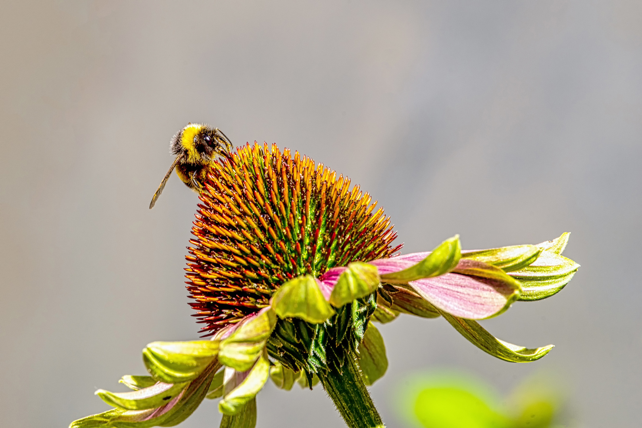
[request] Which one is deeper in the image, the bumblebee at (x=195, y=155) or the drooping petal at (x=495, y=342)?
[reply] bumblebee
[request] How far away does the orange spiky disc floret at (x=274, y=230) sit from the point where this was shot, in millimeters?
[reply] 98
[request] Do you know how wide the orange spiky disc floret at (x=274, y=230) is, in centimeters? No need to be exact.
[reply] 3
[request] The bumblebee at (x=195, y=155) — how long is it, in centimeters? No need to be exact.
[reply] 2
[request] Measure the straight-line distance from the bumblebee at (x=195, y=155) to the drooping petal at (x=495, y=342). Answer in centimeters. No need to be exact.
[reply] 6
